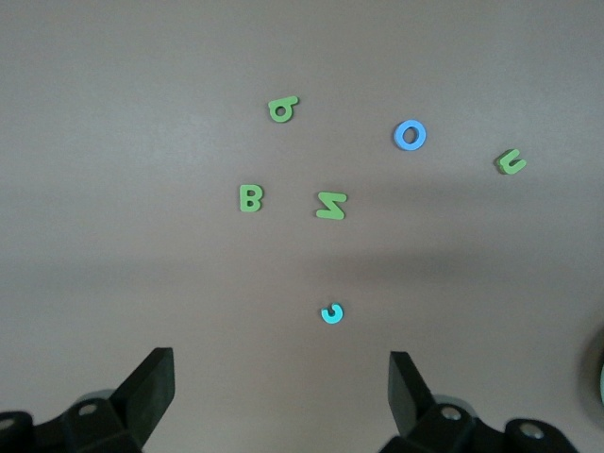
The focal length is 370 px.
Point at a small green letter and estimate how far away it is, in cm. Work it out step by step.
Pixel: (250, 192)
Endpoints: (251, 185), (251, 211)
Apparent size = 211 - 185 = 26 px
Actual size ≈ 3.0 cm
Depth = focal length × actual size / apparent size = 370 × 3.0 / 26 = 42.7 cm
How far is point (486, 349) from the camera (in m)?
0.460
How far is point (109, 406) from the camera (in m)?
0.119
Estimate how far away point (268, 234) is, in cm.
43.1
